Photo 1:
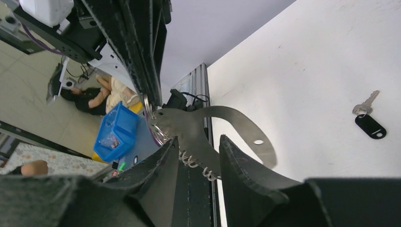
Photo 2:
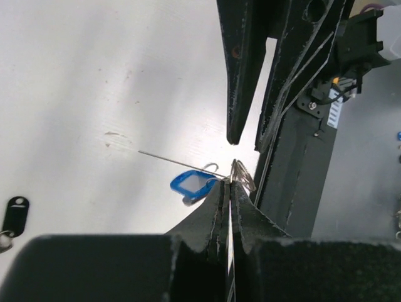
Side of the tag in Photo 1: right.
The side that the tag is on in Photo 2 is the left.
